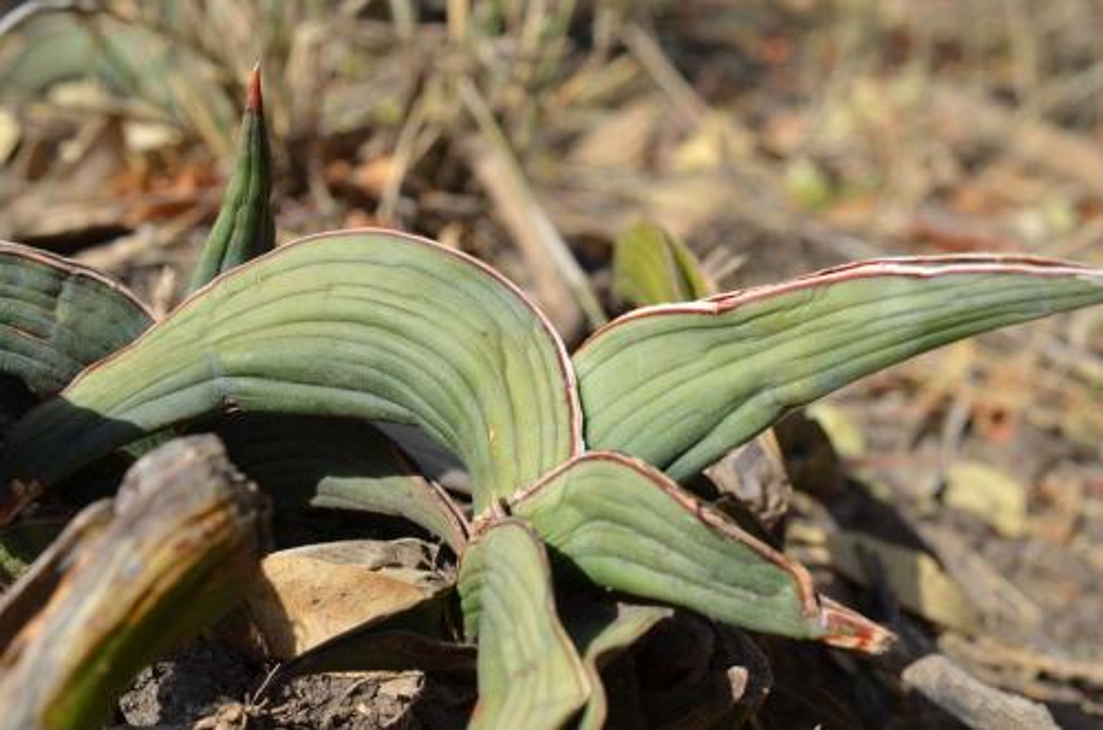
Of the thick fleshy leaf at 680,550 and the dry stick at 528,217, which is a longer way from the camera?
The dry stick
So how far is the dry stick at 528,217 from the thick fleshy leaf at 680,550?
63.4 cm
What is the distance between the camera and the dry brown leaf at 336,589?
73.4 cm
